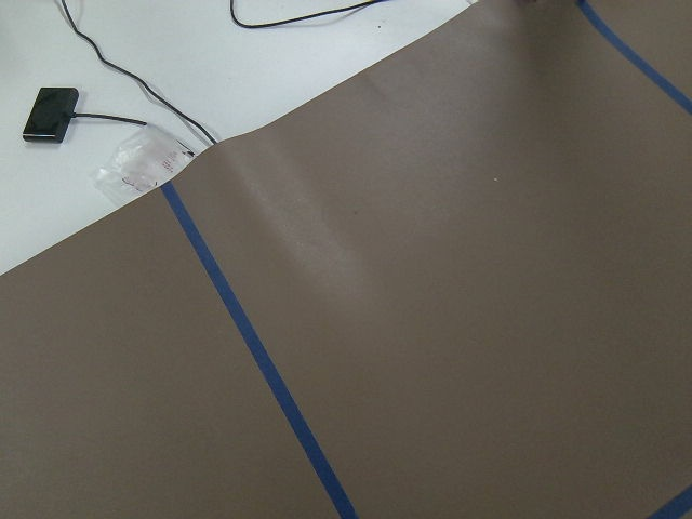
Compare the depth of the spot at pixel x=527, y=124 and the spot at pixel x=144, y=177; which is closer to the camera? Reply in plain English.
The closer one is the spot at pixel x=527, y=124.
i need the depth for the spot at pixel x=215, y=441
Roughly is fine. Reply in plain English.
14 inches.
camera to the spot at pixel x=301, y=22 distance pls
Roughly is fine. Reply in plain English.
Roughly 24 inches from the viewpoint.
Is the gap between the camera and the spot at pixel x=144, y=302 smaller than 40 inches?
Yes
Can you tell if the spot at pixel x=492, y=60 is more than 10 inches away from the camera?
Yes
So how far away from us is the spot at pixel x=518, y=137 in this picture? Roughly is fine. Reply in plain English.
About 16 inches.
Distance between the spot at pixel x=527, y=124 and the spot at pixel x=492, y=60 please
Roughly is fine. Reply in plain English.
I get 3 inches.
